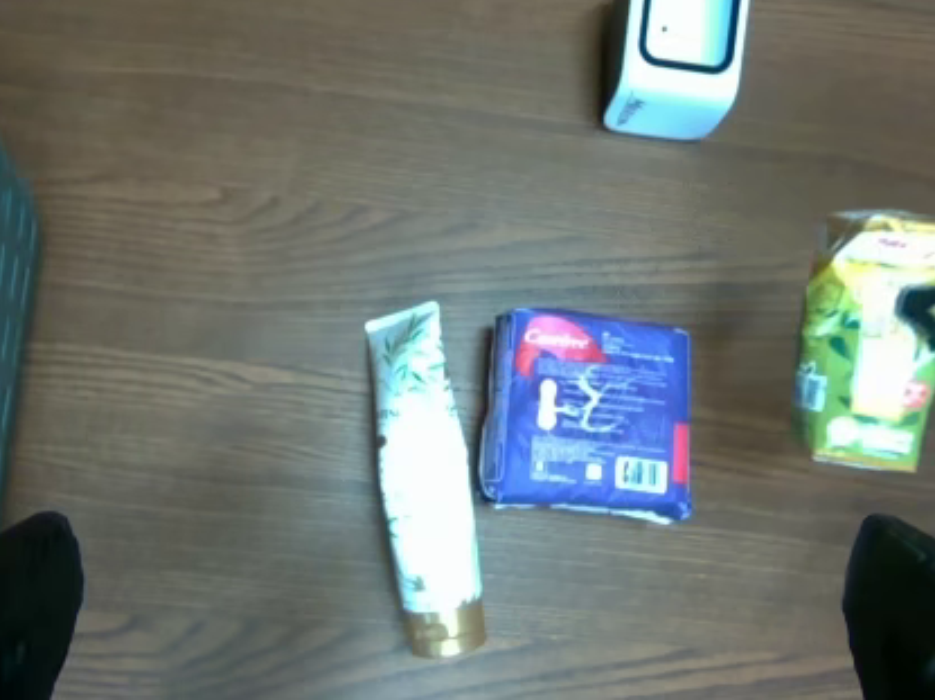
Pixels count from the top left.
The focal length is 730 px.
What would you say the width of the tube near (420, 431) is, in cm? About 5cm across.
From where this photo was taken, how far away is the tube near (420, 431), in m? Maybe 0.45m.
